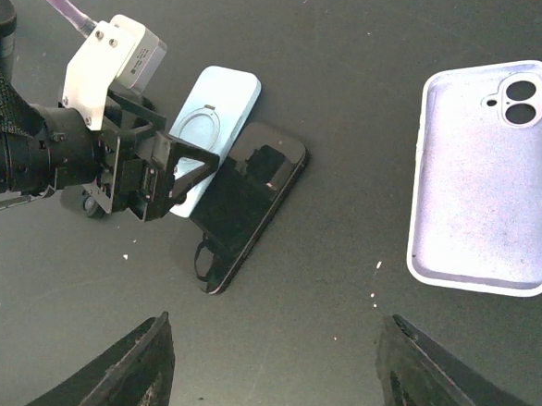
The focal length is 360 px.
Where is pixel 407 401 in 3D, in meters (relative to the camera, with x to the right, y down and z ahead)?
(0.030, 0.044, 0.078)

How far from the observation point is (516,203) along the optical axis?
22.0cm

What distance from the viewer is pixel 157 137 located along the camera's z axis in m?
0.26

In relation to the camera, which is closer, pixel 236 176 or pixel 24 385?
pixel 236 176

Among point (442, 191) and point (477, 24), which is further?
point (477, 24)

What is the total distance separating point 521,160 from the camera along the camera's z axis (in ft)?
0.74

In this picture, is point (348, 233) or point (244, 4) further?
point (244, 4)

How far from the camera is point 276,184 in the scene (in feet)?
0.98

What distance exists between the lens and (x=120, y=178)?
255mm

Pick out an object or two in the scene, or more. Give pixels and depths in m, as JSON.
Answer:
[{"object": "empty lilac case", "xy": [485, 181], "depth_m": 0.232}, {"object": "bare black phone", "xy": [251, 203], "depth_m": 0.305}]

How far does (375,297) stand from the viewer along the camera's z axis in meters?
0.24

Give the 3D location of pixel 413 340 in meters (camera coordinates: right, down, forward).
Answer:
(0.030, 0.029, 0.076)

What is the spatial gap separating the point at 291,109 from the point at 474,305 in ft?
0.68

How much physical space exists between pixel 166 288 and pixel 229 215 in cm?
8.9

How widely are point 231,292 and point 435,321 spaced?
0.15 metres

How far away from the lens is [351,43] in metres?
0.32

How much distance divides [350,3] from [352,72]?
0.251 ft

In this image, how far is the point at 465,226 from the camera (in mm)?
229
